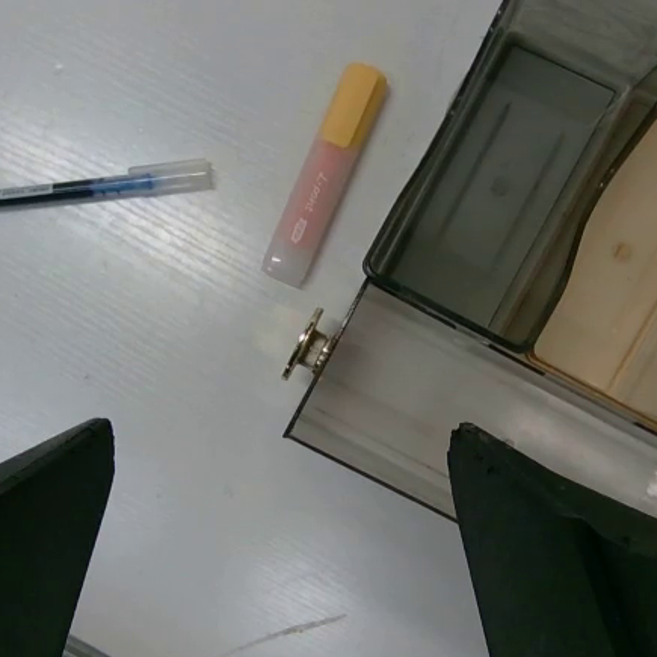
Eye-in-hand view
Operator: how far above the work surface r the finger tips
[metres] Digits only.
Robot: 0.174
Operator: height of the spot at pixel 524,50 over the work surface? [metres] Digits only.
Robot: 0.000
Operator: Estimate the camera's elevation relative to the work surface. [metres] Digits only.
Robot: 0.321
